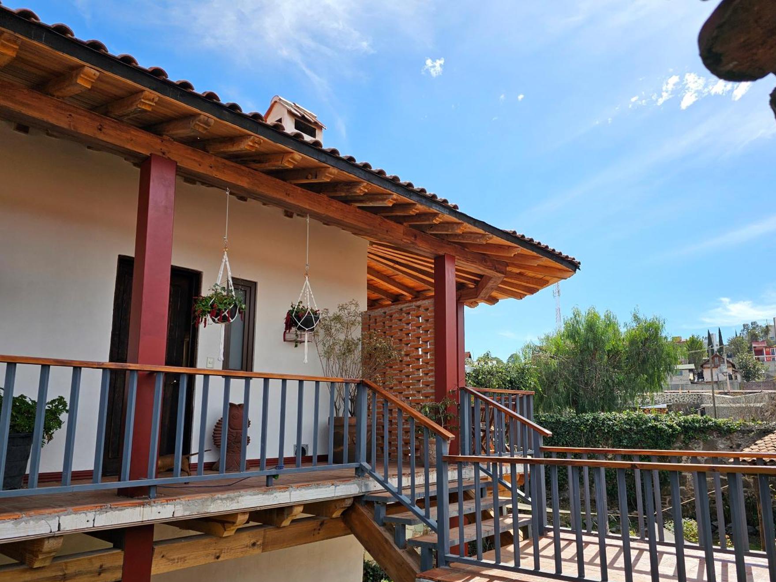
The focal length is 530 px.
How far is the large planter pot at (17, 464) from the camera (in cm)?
337.9
